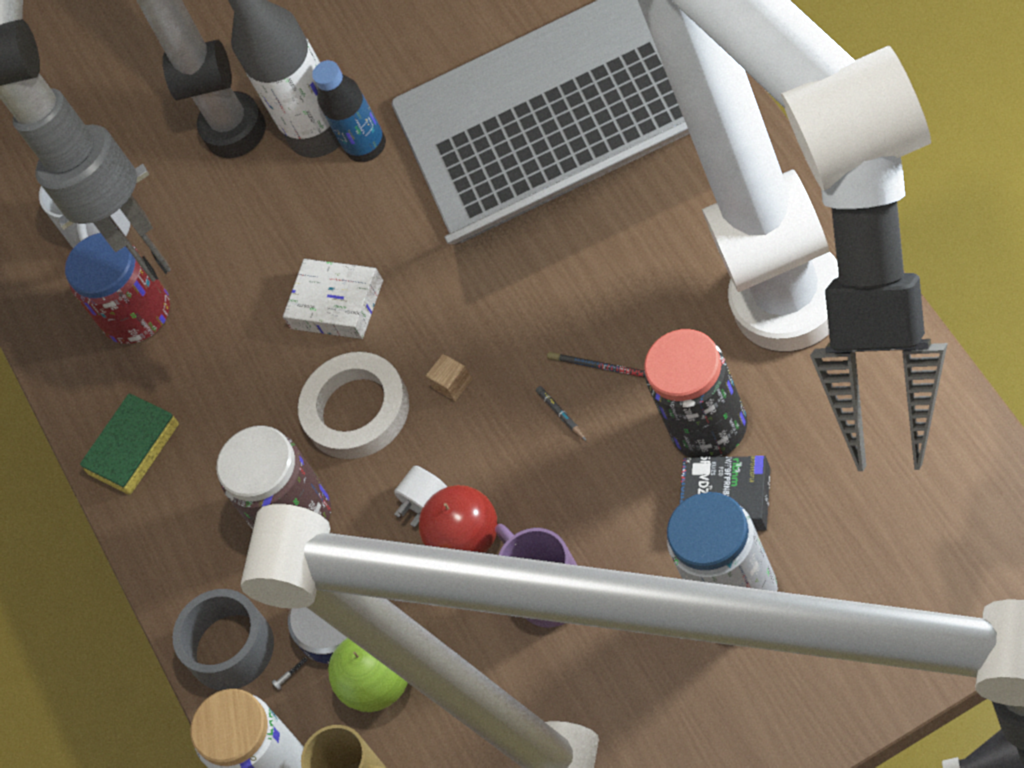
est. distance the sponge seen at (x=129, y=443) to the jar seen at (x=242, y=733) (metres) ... 0.46
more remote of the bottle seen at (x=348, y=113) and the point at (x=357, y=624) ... bottle seen at (x=348, y=113)
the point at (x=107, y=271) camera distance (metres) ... 3.00
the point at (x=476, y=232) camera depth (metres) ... 2.97
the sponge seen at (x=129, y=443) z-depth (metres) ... 3.00
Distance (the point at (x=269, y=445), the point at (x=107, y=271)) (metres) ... 0.32
